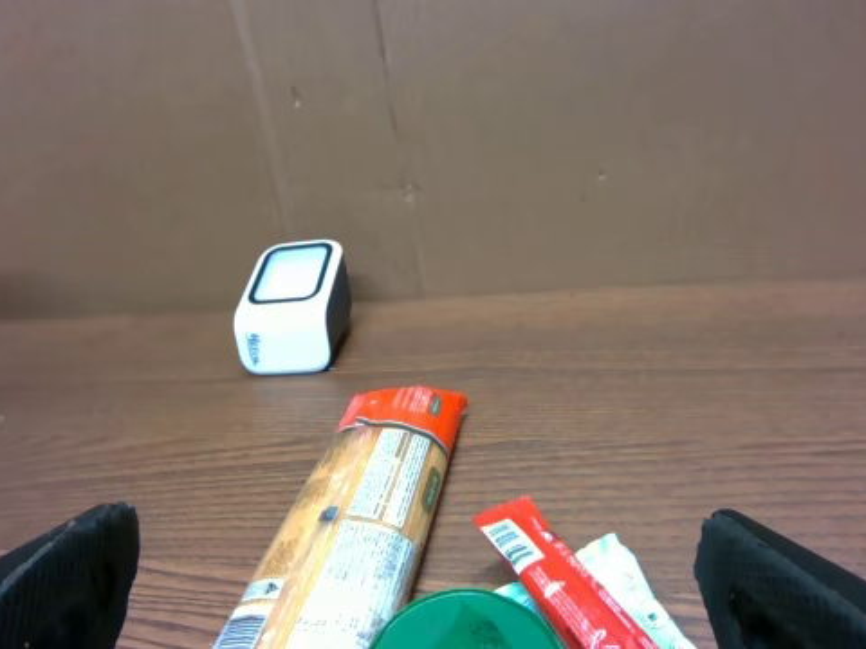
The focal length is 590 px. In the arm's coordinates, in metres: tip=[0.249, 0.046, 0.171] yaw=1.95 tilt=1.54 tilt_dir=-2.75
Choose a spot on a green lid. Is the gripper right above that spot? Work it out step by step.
Green lid: pixel (464, 619)
Where the gripper would land: below the picture
Error right in the picture ≈ -0.001 m
Error up in the picture ≈ 0.061 m
Picture right, in the arm's axes = (cos(yaw), sin(yaw)) = (cos(1.95), sin(1.95)) = (-0.370, 0.929)
Picture up, in the arm's axes = (-sin(yaw), cos(yaw)) = (-0.929, -0.370)
Move = error right * picture right + error up * picture up = -0.001 * (-0.370, 0.929) + 0.061 * (-0.929, -0.370) = (-0.056, -0.023) m
New position = tip + move = (0.249, 0.046) + (-0.056, -0.023) = (0.193, 0.023) m
Distance to move = sqrt((-0.056)^2 + (-0.023)^2) = 0.061 m
Lined up (within 0.02 m)? 0.061 >= 0.02, so no
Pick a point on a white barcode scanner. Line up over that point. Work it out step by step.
White barcode scanner: pixel (291, 316)
Where the gripper would land: below the picture
Error right in the picture ≈ -0.140 m
Error up in the picture ≈ 0.395 m
Picture right, in the arm's axes = (cos(yaw), sin(yaw)) = (cos(1.95), sin(1.95)) = (-0.370, 0.929)
Picture up, in the arm's axes = (-sin(yaw), cos(yaw)) = (-0.929, -0.370)
Move = error right * picture right + error up * picture up = -0.140 * (-0.370, 0.929) + 0.395 * (-0.929, -0.370) = (-0.315, -0.276) m
New position = tip + move = (0.249, 0.046) + (-0.315, -0.276) = (-0.066, -0.230) m
Distance to move = sqrt((-0.315)^2 + (-0.276)^2) = 0.419 m
Lined up to begin with (within 0.02 m)? 0.419 >= 0.02, so no
